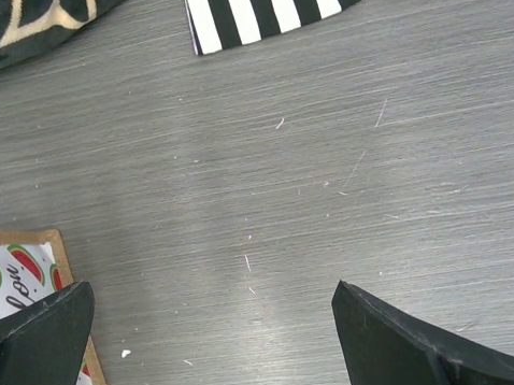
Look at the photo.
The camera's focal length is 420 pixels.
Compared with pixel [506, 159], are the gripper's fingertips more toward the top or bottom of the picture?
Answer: bottom
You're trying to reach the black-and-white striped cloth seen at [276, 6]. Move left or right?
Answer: right
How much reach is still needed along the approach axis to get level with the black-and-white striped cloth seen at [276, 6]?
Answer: 34.0 cm
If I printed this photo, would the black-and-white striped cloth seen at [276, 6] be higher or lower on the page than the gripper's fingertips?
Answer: higher
